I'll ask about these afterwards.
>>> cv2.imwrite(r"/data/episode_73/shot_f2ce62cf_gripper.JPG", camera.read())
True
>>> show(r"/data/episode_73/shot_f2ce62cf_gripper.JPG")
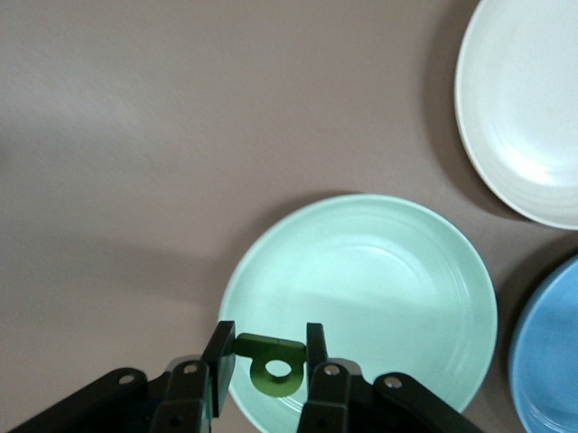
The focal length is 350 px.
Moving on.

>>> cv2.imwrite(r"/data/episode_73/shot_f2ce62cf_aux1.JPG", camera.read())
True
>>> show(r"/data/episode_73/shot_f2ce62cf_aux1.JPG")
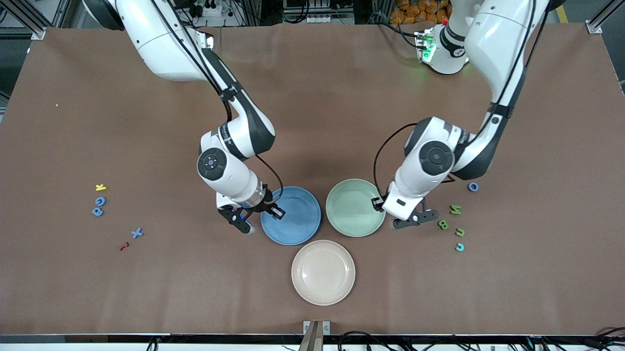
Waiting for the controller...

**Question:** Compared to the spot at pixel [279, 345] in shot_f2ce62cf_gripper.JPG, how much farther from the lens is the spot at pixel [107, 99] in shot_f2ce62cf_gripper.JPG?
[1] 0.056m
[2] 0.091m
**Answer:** 2

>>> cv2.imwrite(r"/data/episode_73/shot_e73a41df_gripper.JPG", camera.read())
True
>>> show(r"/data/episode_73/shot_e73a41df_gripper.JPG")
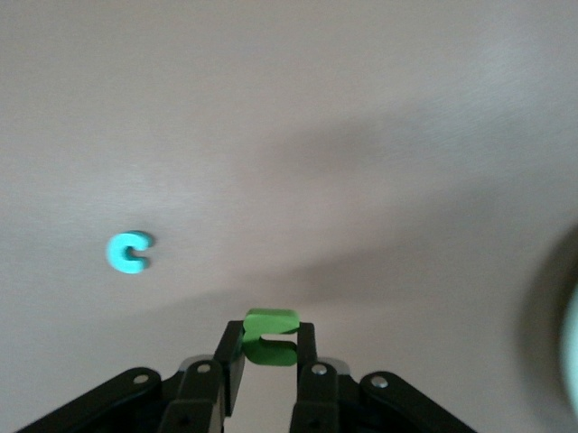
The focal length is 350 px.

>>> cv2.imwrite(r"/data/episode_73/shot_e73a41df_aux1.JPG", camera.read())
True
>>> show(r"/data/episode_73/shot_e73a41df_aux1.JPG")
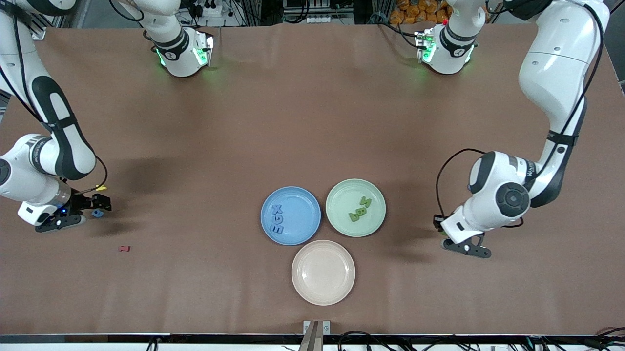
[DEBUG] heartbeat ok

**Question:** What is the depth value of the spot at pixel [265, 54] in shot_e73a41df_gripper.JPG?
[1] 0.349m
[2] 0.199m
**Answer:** 2

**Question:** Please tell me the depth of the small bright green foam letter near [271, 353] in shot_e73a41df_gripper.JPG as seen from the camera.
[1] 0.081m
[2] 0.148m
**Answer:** 2

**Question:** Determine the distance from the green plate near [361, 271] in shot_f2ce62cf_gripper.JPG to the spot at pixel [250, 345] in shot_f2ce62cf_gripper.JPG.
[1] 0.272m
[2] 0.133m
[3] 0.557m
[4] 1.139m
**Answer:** 2

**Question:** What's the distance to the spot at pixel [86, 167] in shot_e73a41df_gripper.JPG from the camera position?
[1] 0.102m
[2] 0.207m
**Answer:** 2

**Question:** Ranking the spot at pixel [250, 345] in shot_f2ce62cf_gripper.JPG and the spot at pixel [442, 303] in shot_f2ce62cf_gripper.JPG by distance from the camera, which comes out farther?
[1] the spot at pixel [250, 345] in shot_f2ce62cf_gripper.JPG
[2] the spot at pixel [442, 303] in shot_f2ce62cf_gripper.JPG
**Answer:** 2

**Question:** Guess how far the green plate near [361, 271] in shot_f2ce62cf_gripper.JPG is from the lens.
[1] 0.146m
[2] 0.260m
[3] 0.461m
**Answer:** 2

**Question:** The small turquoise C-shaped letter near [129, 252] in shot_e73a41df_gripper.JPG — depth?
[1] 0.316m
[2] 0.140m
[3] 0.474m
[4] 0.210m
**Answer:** 4

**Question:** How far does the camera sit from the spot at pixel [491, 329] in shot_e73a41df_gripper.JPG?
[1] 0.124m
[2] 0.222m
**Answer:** 2

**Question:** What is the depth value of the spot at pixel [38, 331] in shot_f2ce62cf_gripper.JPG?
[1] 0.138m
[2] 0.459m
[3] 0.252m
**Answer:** 3

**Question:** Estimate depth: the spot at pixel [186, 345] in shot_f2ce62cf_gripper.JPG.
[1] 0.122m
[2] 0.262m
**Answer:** 2

